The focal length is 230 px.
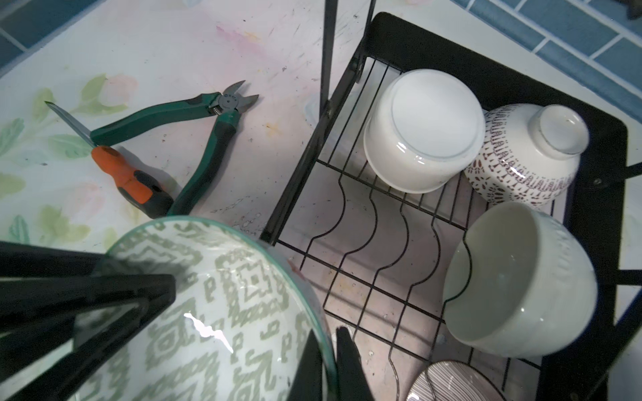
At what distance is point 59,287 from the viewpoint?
0.076m

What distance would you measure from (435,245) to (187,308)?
23.4cm

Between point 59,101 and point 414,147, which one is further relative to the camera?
point 59,101

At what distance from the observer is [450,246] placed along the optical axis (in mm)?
251

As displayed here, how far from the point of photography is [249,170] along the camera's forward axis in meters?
0.260

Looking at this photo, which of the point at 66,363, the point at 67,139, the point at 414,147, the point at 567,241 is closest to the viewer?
the point at 66,363

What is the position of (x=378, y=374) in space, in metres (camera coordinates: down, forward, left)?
(0.150, 0.220, -0.050)

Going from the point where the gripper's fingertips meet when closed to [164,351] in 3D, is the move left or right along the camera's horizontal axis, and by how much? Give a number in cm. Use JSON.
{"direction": "left", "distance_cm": 8.5}

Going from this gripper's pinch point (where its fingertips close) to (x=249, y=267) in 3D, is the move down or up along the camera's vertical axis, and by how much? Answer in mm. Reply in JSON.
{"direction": "up", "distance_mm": 22}

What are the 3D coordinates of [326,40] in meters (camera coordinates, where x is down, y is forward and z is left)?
(-0.078, 0.111, 0.000)

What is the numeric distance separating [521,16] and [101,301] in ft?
1.810

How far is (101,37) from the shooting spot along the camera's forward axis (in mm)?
289

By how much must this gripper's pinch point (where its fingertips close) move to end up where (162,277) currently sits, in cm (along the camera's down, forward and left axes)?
(-2.1, 1.2, 7.6)

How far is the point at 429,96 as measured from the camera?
206 millimetres

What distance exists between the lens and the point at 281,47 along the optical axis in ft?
1.000

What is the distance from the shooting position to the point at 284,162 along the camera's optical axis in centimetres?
26.6

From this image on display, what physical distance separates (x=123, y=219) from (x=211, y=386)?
8.19 inches

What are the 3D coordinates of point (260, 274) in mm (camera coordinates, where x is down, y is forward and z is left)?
(31, 118, 34)

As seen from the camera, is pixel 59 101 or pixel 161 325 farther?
pixel 59 101

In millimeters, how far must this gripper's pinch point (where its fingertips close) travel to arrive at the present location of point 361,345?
154

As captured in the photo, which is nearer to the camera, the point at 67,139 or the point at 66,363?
the point at 66,363

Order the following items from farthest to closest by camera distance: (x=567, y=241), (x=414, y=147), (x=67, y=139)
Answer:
(x=67, y=139), (x=414, y=147), (x=567, y=241)

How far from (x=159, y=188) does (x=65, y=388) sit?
0.183m

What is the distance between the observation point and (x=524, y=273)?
0.141 m

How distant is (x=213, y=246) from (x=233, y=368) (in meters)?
0.066

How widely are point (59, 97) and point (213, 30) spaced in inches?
7.66

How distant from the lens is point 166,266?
0.116 m
